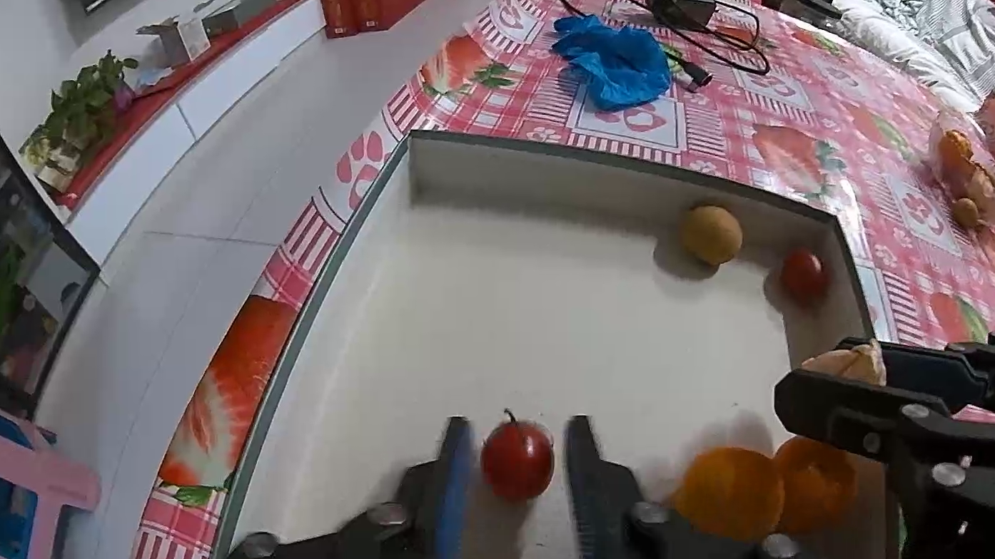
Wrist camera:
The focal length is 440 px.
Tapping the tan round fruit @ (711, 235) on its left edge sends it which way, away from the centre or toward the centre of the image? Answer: away from the centre
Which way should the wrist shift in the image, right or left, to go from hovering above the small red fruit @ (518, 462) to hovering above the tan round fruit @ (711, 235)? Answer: right
